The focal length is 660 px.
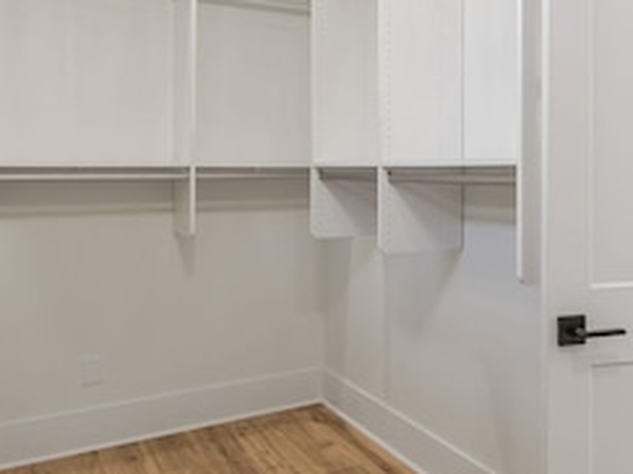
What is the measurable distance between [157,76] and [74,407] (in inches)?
60.9

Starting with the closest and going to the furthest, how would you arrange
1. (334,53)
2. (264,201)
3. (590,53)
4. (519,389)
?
(590,53), (519,389), (334,53), (264,201)

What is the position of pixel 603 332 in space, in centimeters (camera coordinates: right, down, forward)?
(68, 22, 151)

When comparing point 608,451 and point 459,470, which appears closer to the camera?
point 608,451

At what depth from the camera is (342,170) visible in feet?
9.33

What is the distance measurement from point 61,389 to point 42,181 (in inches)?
36.9

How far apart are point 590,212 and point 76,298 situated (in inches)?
96.8

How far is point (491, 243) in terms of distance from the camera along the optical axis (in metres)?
2.41

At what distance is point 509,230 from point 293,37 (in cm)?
172

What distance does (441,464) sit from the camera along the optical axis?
2.76 metres

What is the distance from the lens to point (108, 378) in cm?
334

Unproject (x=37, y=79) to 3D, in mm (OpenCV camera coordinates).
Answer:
(-1185, -708, 3048)

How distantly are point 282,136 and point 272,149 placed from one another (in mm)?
88

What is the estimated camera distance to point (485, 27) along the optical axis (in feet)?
7.83

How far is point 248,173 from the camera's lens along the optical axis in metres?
3.18

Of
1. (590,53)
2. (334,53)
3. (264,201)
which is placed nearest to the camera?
(590,53)

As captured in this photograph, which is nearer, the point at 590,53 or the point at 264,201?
the point at 590,53

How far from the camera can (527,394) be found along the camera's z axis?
7.50 feet

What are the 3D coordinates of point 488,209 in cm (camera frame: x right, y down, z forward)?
(65, -11, 241)

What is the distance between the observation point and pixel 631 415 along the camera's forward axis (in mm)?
1578

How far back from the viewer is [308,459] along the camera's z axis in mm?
3082

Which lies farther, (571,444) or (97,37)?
(97,37)

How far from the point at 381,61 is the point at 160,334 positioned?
177 centimetres
